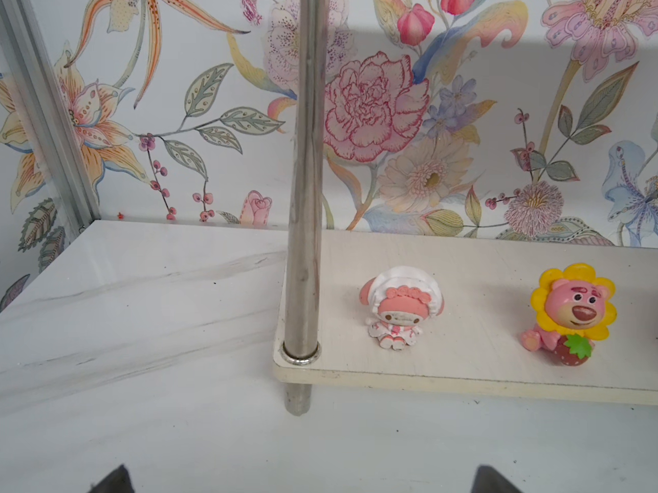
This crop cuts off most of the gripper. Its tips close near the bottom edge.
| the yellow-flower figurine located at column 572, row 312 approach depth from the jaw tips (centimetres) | 15 |
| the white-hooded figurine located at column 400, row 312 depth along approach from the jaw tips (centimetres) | 15 |
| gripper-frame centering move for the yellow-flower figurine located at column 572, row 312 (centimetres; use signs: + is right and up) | [19, -3] |
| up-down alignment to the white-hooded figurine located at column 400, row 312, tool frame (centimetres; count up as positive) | -3 |
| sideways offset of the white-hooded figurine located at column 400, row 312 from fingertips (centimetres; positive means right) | 7 |
